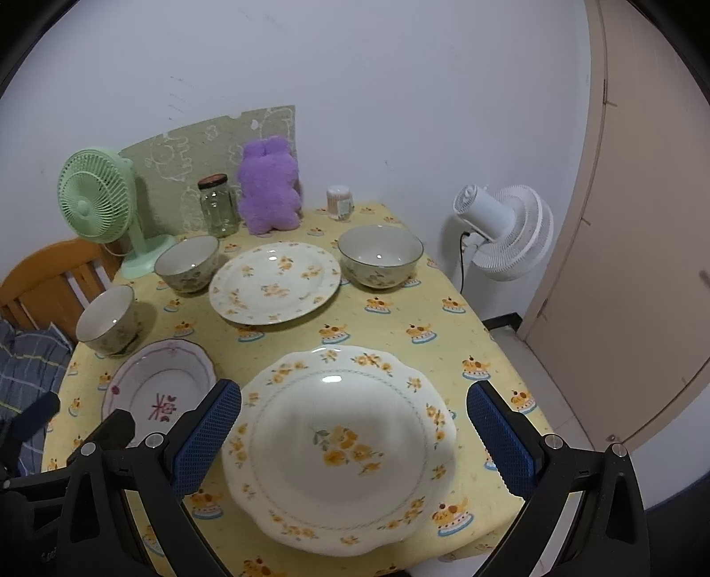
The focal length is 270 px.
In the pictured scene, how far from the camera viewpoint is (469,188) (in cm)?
59.9

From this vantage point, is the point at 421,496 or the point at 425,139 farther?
the point at 425,139

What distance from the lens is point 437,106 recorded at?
21.63 inches

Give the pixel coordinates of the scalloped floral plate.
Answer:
[342,448]

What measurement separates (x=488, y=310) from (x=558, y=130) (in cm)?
86.7

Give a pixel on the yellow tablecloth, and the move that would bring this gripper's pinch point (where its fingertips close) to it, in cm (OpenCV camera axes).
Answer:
(400, 320), offset (6.3, -1.5, 24.1)

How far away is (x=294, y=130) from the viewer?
1.740 feet

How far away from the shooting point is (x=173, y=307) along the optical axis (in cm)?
39.1

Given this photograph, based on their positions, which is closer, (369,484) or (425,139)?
(369,484)

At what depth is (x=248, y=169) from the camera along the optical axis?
1.657 ft

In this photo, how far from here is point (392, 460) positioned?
22.3 cm

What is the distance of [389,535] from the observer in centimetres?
15.2

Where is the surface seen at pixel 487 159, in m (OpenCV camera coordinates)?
(0.408, -0.441, 0.676)

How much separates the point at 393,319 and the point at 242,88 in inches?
23.03

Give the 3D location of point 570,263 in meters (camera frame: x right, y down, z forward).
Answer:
(0.901, -0.169, 0.863)

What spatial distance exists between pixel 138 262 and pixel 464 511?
0.712 meters

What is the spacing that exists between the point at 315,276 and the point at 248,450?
276 mm

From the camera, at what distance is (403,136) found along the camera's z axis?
0.595 metres
